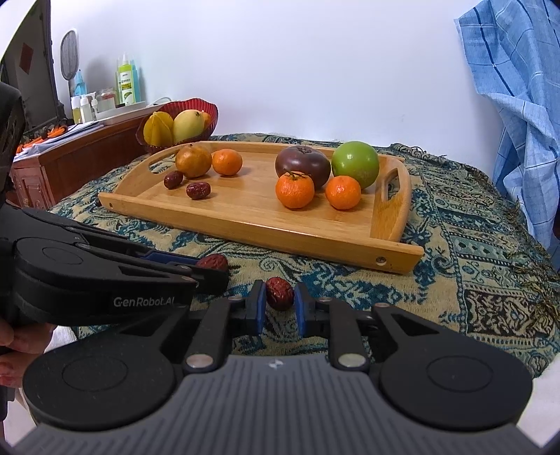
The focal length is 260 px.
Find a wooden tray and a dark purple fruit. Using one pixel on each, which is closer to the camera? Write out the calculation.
Wooden tray: pixel (366, 228), depth: about 23.5 cm
Dark purple fruit: pixel (302, 158), depth: about 28.7 cm
Compare the depths: 23.5 < 28.7
Closer: wooden tray
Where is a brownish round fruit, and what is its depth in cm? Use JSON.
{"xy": [193, 160], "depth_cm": 33.7}
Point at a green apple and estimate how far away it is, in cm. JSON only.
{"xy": [354, 158], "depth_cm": 27.6}
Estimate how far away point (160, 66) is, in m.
0.744
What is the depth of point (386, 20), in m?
0.467
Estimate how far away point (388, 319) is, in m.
0.076
